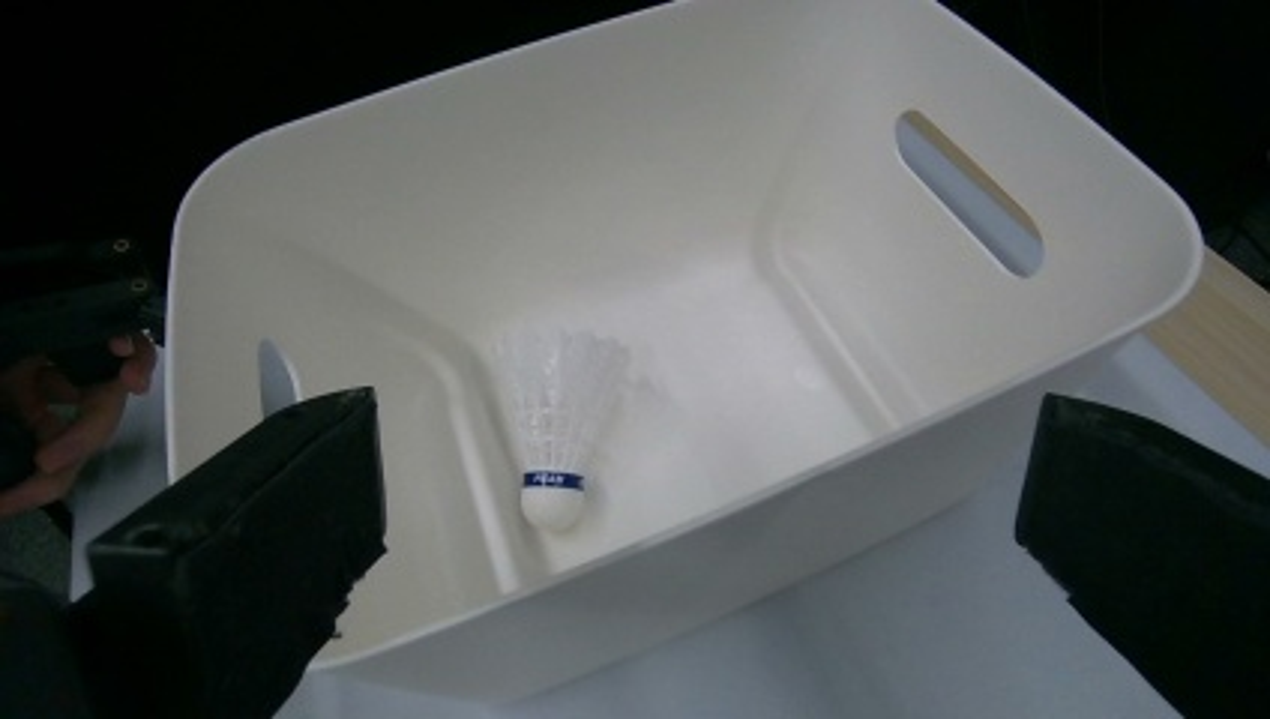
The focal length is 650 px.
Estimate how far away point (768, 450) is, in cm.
29.2
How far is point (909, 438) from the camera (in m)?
0.147
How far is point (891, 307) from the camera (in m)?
0.299
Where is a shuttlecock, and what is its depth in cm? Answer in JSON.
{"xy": [555, 417], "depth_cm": 27.0}
